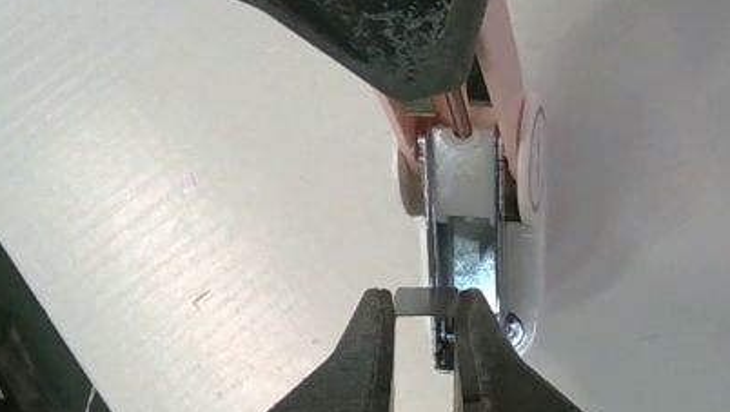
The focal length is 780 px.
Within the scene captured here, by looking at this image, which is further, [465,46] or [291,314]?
[291,314]

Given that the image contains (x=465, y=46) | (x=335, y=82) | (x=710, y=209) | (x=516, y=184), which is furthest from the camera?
(x=335, y=82)

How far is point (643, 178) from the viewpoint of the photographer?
193mm

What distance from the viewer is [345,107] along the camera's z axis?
209mm

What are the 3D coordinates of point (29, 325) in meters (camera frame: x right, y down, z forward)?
(-0.096, 0.035, 0.234)

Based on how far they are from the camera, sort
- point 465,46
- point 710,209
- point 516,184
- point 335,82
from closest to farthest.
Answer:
point 465,46 → point 516,184 → point 710,209 → point 335,82

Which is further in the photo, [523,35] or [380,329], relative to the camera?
[523,35]

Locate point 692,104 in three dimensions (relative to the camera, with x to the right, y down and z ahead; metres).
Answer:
(0.083, -0.026, 0.190)

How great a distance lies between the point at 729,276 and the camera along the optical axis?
0.615 ft

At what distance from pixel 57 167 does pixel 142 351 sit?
5.7cm

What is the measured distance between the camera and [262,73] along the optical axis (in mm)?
215

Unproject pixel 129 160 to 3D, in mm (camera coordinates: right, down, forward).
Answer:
(-64, -12, 222)

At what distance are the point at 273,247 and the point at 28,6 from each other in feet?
0.324

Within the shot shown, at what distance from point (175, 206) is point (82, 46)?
5.2cm

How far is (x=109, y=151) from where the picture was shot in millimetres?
224

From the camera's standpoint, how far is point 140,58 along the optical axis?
222 mm

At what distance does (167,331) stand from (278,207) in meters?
0.046

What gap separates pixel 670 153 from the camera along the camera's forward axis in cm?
19.1

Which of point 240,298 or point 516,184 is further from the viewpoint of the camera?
point 240,298

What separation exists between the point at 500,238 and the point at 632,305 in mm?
60

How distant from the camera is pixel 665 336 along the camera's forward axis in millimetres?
191

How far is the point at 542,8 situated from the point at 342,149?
0.209 feet

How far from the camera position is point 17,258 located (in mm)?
229
